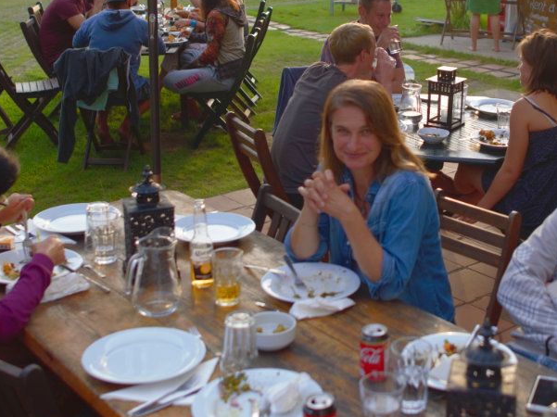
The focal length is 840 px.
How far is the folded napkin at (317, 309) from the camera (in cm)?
260.7
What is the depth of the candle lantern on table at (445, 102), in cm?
482.4
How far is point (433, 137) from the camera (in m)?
4.566
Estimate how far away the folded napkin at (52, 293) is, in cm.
279.5
